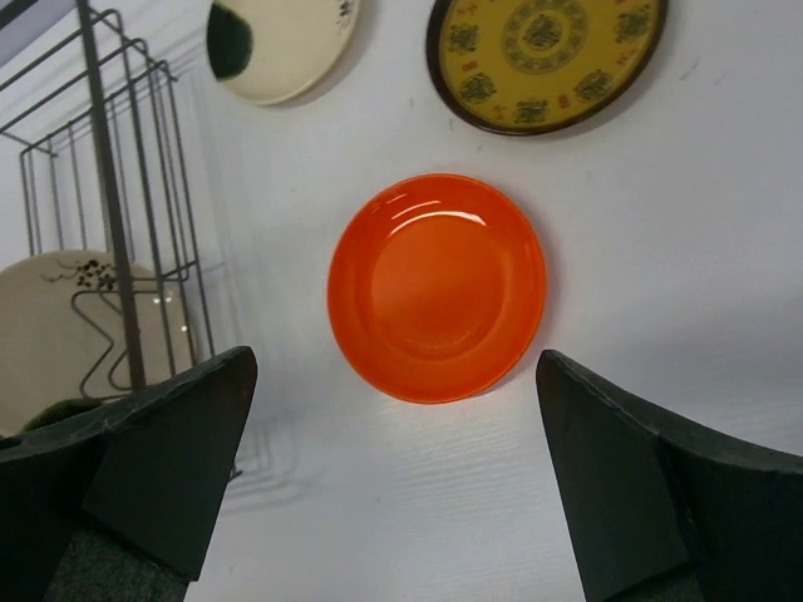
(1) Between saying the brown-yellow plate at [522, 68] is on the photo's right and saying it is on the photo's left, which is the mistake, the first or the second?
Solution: the second
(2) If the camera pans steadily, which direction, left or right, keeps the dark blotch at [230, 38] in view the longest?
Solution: left
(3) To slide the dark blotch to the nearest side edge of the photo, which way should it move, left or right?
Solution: left
